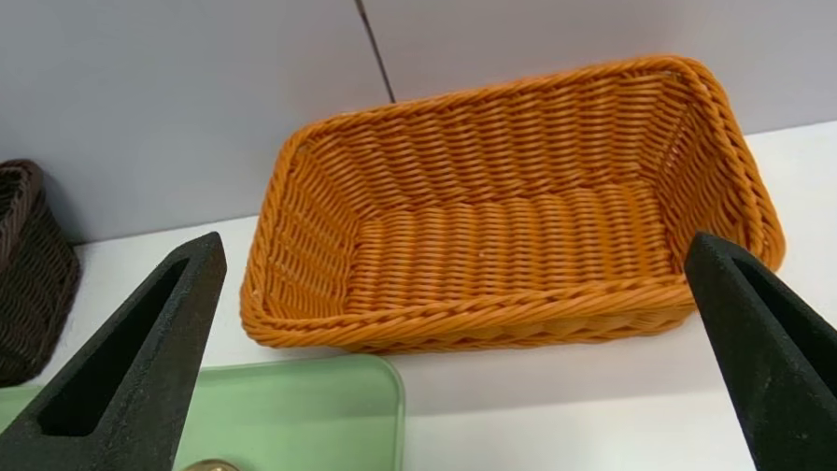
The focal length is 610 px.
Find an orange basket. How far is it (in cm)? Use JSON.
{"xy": [485, 214], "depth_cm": 46.7}
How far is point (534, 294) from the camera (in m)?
0.314
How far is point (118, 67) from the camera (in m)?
0.440
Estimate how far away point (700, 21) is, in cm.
39.3
